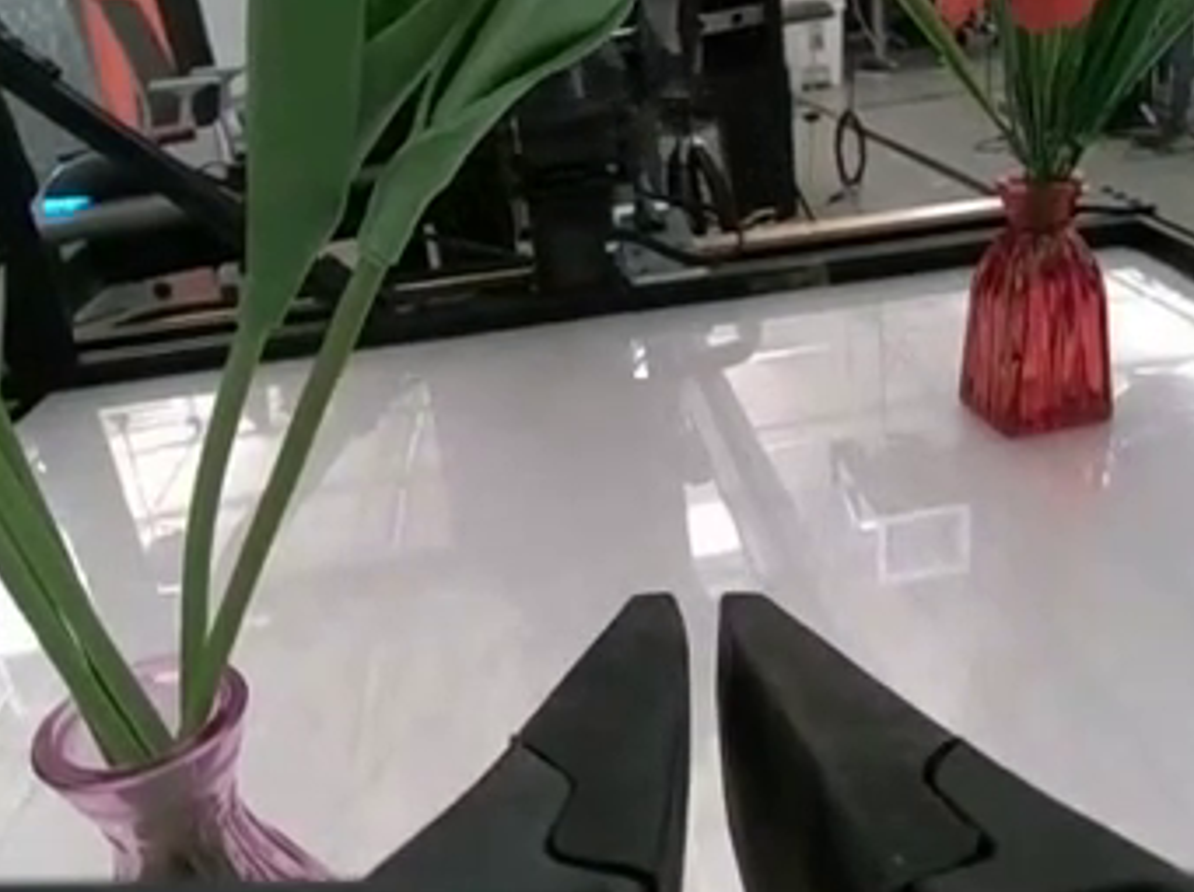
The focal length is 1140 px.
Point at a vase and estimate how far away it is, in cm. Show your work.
Position in the image: (1034, 365)
Opposite edges: (1036, 183), (1036, 432)
Apparent size = 432 - 183 = 249 px
Physical size: about 10.7 cm
Distance = focal length * physical size / apparent size = 1140 * 10.7 / 249 = 49.0 cm
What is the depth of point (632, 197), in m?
0.756
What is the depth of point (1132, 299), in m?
0.591
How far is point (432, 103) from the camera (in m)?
0.161
